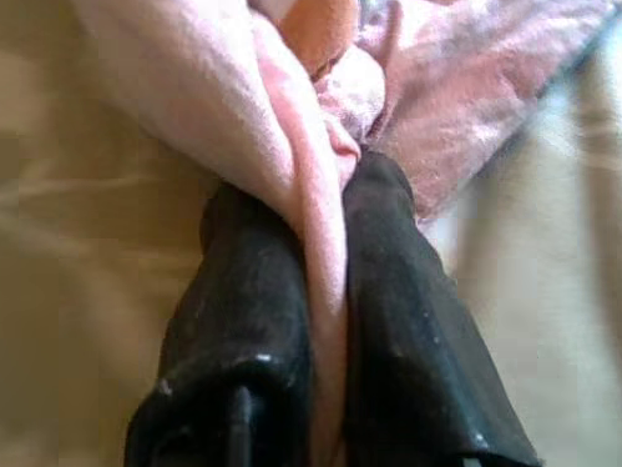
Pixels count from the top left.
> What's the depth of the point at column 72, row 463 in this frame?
3.4 in
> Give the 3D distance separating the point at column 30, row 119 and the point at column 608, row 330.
4.5 in
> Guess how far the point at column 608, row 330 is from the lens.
3.6 in
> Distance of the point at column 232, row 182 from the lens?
2.9 in
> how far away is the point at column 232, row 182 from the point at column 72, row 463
2.3 in
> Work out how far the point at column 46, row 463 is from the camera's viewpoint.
3.4 in
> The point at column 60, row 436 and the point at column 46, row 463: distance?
0.2 in
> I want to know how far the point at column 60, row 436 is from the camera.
3.5 in
